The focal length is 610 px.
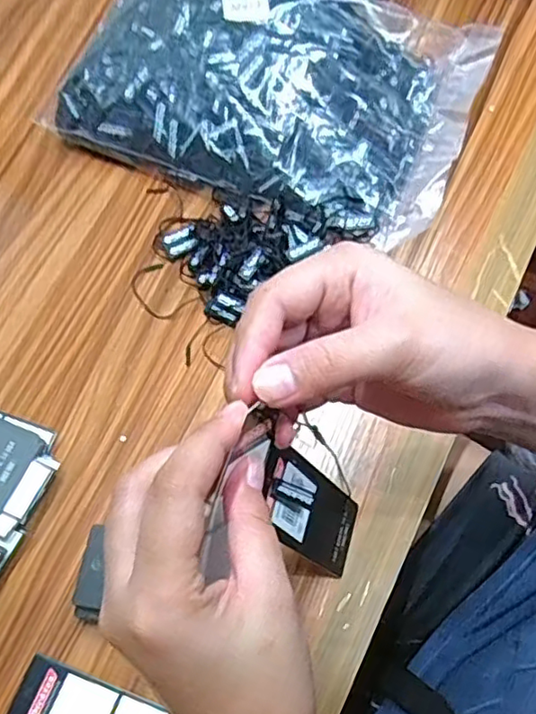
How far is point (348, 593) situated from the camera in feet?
1.151

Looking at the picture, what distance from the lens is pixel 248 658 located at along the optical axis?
0.179m

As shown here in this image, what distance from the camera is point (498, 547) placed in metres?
0.425

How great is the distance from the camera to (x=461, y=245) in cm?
47.8

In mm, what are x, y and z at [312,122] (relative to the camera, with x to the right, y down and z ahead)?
(35, -144, 482)

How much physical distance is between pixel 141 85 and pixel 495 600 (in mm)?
438

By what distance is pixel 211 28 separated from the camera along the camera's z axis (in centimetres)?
49.8

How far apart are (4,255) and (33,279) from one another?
0.100 feet

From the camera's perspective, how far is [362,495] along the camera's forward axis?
38.1cm

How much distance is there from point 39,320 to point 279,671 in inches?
13.38

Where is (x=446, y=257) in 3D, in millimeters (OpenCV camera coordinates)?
(133, -59, 472)

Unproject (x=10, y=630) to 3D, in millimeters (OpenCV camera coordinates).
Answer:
(-154, 168, 347)

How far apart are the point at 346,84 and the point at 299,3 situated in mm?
61

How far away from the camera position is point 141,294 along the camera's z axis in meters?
0.465

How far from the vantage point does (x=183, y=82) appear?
1.613 feet

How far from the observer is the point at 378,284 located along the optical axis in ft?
0.789
